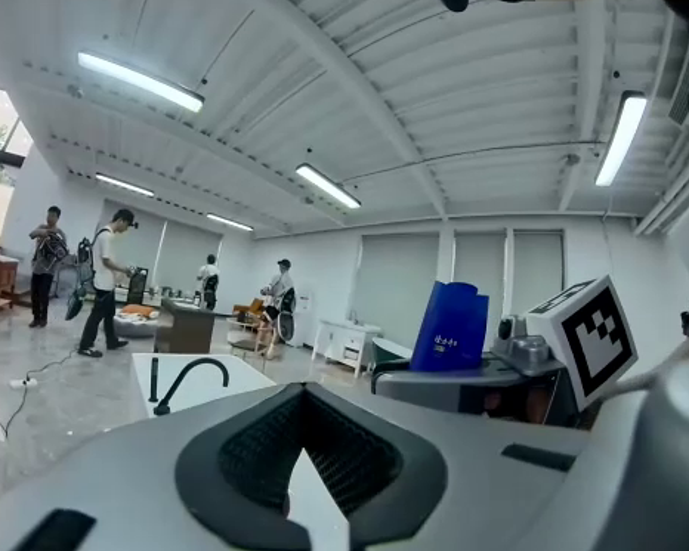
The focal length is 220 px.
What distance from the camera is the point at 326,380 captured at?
3.151 metres

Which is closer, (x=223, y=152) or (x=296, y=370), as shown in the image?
(x=223, y=152)

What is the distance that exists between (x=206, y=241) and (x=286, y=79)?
14.470 feet

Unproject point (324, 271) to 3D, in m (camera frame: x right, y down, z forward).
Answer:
(-0.429, -0.096, 4.839)

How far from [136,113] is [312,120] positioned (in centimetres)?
206.8

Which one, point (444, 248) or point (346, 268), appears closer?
point (444, 248)

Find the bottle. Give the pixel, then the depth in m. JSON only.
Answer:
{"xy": [450, 327], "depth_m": 0.170}

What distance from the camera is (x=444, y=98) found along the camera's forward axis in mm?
1621

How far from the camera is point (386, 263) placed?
4220 mm

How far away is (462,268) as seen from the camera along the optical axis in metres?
3.534

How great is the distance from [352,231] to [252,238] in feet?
8.428

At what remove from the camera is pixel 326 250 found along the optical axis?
491.2cm

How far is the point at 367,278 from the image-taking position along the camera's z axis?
4.359 meters

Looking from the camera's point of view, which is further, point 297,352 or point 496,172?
point 297,352

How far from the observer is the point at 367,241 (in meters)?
4.516

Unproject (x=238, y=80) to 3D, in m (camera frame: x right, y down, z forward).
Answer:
(-0.888, -1.823, 1.490)

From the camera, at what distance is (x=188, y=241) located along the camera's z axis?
14.683 ft

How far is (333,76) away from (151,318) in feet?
13.454
